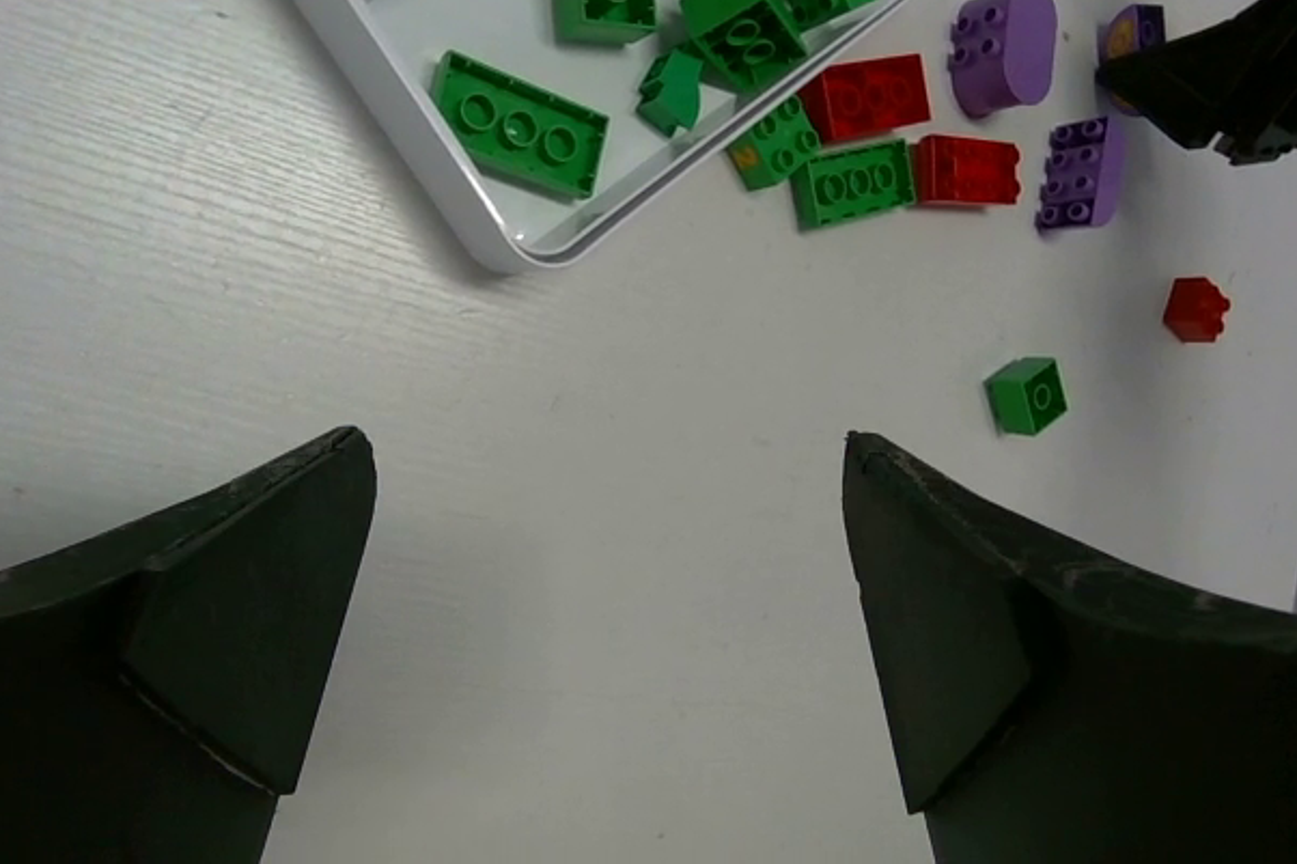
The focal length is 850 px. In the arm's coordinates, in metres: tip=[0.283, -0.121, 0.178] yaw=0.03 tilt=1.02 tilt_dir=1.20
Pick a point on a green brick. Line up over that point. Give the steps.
Green brick: at (518, 130)
Going straight down, the gripper lands at: (363, 410)
Offset right in the picture: about 0.050 m
Offset up in the picture: about 0.101 m
Picture right, in the arm's axes = (cos(yaw), sin(yaw)) = (cos(0.03), sin(0.03)) = (1.000, 0.030)
Picture up, in the arm's axes = (-sin(yaw), cos(yaw)) = (-0.030, 1.000)
Move = offset right * picture right + offset up * picture up = 0.050 * (1.000, 0.030) + 0.101 * (-0.030, 1.000) = (0.047, 0.103) m
New position = tip + move = (0.283, -0.121) + (0.047, 0.103) = (0.330, -0.018) m
Distance to move = sqrt(0.047^2 + 0.103^2) = 0.113 m
Lined up before the move (within 0.02 m)? 0.113 >= 0.02, so no
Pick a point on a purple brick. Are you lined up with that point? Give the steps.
Purple brick: at (1002, 35)
Going straight down, the gripper lands at: (363, 410)
Offset right in the picture: about 0.291 m
Offset up in the picture: about 0.178 m
Picture right, in the arm's axes = (cos(yaw), sin(yaw)) = (cos(0.03), sin(0.03)) = (1.000, 0.030)
Picture up, in the arm's axes = (-sin(yaw), cos(yaw)) = (-0.030, 1.000)
Move = offset right * picture right + offset up * picture up = 0.291 * (1.000, 0.030) + 0.178 * (-0.030, 1.000) = (0.286, 0.187) m
New position = tip + move = (0.283, -0.121) + (0.286, 0.187) = (0.569, 0.066) m
Distance to move = sqrt(0.286^2 + 0.187^2) = 0.342 m
Lined up (within 0.02 m)? 0.342 >= 0.02, so no
